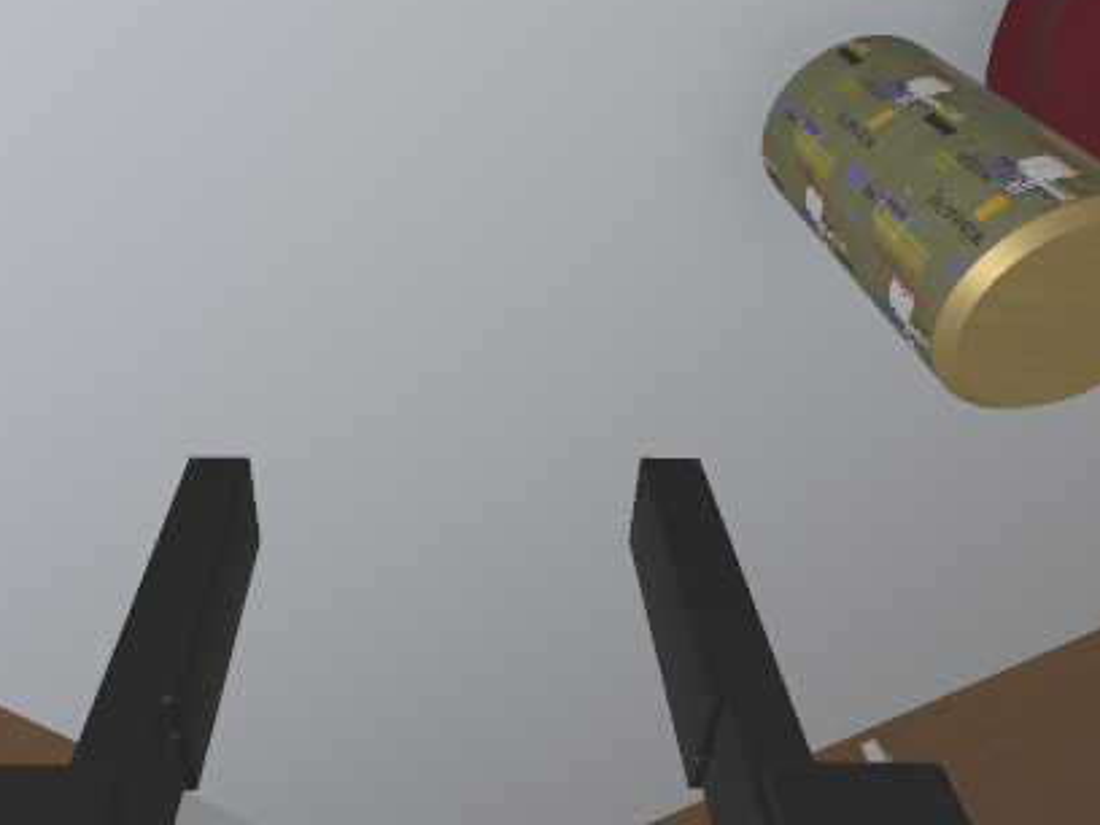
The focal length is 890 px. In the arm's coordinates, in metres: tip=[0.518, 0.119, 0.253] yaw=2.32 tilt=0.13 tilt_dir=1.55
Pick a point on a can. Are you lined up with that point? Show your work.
Can: pixel (966, 222)
Going straight down, the gripper lands at: (389, 49)
Error right in the picture ≈ 0.138 m
Error up in the picture ≈ -0.011 m
Picture right, in the arm's axes = (cos(yaw), sin(yaw)) = (cos(2.32), sin(2.32)) = (-0.681, 0.732)
Picture up, in the arm's axes = (-sin(yaw), cos(yaw)) = (-0.732, -0.681)
Move = error right × picture right + error up × picture up = 0.138 × (-0.681, 0.732) + (-0.011) × (-0.732, -0.681) = (-0.086, 0.109) m
Target = tip + move = (0.518, 0.119) + (-0.086, 0.109) = (0.432, 0.228) m
Distance to move = √((-0.086)² + 0.109²) = 0.139 m
Lined up (within 0.02 m)? 0.139 ≥ 0.02, so no
